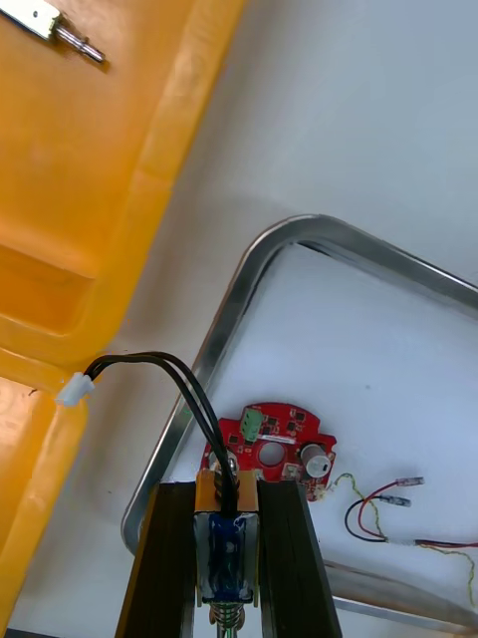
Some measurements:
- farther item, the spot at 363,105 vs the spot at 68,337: spot at 363,105
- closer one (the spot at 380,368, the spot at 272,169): spot at 272,169
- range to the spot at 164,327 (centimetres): 24
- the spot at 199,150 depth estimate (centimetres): 21
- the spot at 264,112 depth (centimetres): 21
